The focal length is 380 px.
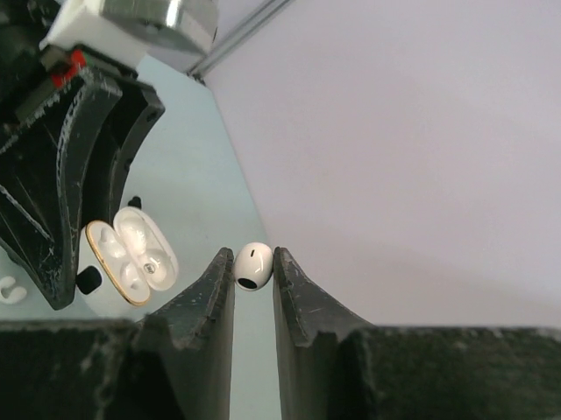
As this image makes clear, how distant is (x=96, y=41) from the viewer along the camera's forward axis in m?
0.169

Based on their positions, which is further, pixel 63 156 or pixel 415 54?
pixel 415 54

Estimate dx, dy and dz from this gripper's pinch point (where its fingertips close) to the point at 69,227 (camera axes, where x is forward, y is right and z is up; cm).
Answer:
(3.1, -9.4, 1.0)

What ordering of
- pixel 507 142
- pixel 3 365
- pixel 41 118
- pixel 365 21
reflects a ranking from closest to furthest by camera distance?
pixel 3 365 < pixel 41 118 < pixel 507 142 < pixel 365 21

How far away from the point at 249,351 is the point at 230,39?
0.736 metres

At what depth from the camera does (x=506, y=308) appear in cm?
62.4

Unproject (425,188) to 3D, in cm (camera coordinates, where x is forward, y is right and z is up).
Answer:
(69.9, 26.0, 3.9)

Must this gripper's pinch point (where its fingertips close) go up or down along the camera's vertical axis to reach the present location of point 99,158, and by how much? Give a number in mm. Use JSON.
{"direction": "up", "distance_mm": 47}

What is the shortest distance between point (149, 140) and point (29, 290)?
342 millimetres

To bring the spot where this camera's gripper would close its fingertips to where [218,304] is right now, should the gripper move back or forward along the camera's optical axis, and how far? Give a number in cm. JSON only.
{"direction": "back", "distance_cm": 6.0}

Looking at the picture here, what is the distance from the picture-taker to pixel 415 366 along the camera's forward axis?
0.033 metres

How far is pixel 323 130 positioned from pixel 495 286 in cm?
42.7

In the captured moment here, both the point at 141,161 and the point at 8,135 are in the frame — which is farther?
the point at 141,161

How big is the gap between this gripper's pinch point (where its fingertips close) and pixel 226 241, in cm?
54.9

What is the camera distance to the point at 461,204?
0.669 meters

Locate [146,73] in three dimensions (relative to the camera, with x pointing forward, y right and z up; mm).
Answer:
(725, -264, 271)

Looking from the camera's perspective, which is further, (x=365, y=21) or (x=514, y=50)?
(x=365, y=21)

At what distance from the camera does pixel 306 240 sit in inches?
31.76

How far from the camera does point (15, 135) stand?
165mm

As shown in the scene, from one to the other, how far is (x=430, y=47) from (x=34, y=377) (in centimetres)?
81.0

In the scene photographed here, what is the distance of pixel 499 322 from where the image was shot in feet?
2.056

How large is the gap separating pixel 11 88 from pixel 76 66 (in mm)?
33

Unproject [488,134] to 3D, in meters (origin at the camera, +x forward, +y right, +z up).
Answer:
(0.657, 0.349, 0.128)

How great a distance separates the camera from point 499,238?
2.089ft

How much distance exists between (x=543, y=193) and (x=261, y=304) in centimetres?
49.3

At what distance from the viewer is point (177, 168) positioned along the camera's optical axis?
0.663m

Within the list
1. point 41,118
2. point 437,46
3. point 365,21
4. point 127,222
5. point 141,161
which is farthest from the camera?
point 365,21
